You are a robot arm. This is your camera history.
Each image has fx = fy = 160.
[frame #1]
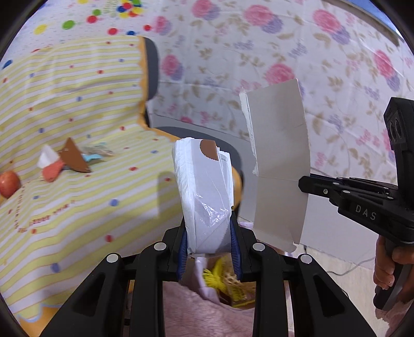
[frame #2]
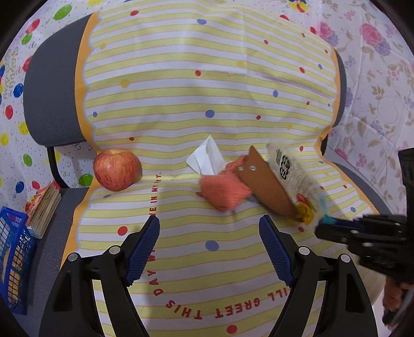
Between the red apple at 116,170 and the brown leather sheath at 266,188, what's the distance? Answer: 223 mm.
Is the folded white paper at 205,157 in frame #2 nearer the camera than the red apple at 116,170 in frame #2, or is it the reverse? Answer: The red apple.
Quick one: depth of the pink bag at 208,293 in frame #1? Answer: 272 mm.
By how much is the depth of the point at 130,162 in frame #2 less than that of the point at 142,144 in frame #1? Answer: 141 mm.
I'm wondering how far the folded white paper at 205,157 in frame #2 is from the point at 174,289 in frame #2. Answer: 209 mm.
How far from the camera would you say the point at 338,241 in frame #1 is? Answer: 559 mm.
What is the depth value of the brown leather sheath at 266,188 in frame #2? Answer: 212 mm.
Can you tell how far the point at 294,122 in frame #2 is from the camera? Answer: 302 mm.
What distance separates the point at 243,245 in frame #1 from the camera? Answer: 79 mm.
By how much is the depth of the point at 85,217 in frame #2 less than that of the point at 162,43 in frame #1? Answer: 365 mm.
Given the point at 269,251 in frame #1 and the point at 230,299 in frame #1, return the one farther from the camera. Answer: The point at 230,299 in frame #1.
